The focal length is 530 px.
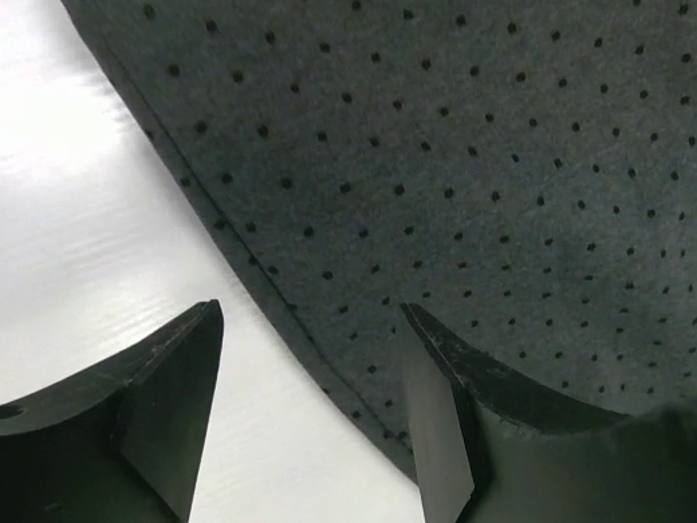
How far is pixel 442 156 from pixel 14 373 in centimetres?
20.2

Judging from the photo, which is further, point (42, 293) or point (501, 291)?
point (501, 291)

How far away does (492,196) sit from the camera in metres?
0.23

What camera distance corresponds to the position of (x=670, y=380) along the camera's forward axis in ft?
1.05

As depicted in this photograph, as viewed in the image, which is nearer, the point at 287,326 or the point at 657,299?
the point at 287,326

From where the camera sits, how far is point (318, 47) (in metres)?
0.20

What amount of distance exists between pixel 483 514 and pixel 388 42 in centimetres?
18.8

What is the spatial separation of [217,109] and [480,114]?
0.11 meters

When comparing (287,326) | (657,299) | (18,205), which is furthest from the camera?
(657,299)

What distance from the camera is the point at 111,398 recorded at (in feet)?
0.26

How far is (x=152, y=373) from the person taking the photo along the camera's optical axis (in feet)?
0.30

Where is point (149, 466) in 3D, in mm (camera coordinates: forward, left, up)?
(91, 35, -36)

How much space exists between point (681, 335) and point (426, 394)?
26.4 centimetres

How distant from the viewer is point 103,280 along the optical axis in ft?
0.70

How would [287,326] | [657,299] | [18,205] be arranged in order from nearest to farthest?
[18,205] → [287,326] → [657,299]

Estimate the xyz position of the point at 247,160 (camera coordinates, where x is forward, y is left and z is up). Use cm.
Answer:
(19.7, 3.8, 3.8)

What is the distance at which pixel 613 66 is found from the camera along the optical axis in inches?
9.60

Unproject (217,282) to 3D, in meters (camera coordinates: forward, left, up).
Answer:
(0.227, 0.057, -0.009)

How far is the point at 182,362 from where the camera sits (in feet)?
0.37

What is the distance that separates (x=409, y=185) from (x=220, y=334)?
105 millimetres

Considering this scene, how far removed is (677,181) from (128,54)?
0.26 metres

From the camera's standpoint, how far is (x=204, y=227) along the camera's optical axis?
218mm

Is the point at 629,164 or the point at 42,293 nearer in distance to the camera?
the point at 42,293
